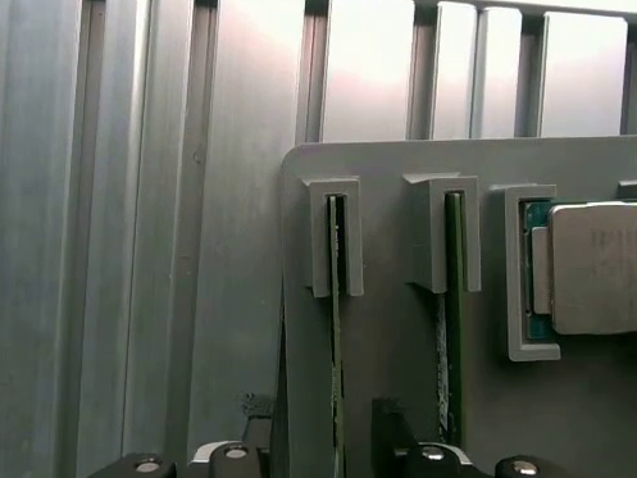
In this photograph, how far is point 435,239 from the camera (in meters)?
0.158

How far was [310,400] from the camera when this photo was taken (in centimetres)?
17.6

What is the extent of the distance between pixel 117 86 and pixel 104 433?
0.400 ft

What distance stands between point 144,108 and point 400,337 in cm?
12.0

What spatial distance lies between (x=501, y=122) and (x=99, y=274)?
0.153 meters

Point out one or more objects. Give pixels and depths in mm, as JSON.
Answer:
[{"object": "grey holder", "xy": [403, 344], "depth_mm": 177}, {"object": "square silver processor", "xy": [606, 268], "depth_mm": 168}]

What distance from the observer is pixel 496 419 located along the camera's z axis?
0.595 feet

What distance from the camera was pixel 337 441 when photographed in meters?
0.160

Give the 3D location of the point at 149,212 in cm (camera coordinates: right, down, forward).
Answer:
(-5.9, -0.9, 17.4)

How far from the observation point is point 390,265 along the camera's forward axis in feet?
0.578

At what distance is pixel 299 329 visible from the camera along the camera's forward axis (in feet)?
0.575

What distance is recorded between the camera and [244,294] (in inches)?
6.99

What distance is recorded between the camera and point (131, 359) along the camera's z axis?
17.5cm

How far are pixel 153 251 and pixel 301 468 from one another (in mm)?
91

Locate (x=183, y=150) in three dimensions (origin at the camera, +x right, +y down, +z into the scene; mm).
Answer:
(-47, -31, 175)
